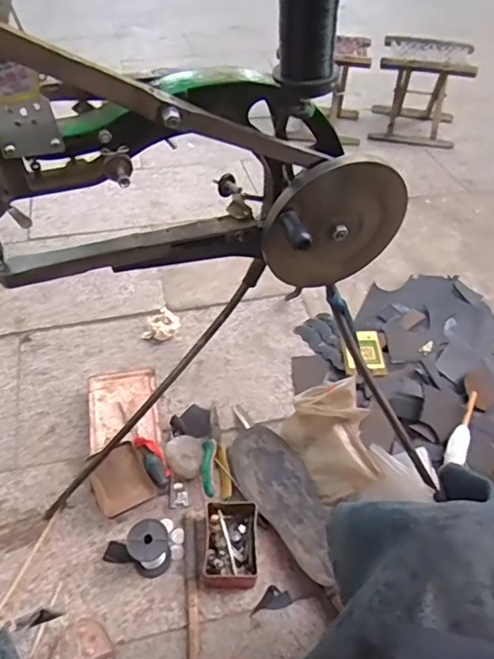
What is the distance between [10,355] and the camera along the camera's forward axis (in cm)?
105.2

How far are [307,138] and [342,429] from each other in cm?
102.6

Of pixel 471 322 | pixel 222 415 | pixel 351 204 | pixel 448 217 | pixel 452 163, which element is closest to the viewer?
pixel 351 204

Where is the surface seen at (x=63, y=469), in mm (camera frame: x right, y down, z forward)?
(-316, 242, 900)

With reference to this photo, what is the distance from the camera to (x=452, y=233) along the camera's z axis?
1.313 m

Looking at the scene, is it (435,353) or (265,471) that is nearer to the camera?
(265,471)

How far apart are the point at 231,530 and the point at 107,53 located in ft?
7.387

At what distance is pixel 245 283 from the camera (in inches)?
26.82

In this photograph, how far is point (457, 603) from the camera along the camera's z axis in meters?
0.360

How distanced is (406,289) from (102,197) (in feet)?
2.670

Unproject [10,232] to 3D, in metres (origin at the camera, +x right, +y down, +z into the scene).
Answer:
(-0.595, -0.245, 1.315)

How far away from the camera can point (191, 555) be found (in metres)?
0.812

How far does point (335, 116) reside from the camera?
5.543 ft

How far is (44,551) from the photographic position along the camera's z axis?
32.25 inches

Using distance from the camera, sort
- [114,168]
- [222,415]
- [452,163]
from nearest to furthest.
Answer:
[114,168]
[222,415]
[452,163]

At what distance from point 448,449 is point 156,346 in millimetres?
584

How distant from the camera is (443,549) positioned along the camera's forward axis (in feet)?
1.254

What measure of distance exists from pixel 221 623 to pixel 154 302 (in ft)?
2.088

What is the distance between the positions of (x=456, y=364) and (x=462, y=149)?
2.958 ft

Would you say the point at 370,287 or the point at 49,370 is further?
the point at 370,287

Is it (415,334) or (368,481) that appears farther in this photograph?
(415,334)

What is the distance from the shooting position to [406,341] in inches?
41.44

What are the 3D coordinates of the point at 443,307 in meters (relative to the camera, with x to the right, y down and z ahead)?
(0.408, -0.046, 1.084)
